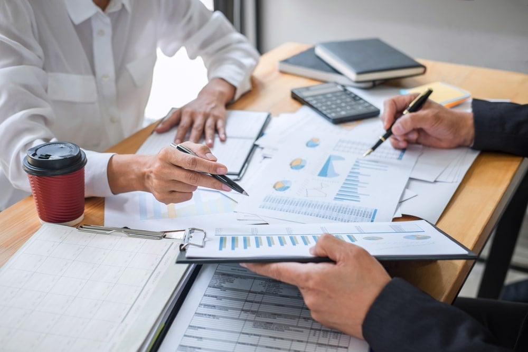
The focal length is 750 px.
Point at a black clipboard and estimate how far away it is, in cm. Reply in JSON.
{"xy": [218, 260], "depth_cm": 78.5}
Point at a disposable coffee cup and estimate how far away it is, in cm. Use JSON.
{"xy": [57, 181], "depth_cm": 88.5}
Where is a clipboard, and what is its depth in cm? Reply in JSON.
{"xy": [355, 239], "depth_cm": 84.6}
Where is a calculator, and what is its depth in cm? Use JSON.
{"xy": [335, 102], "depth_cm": 125.2}
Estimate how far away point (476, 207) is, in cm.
97.2
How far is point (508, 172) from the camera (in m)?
1.063
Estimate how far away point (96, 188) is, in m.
0.970
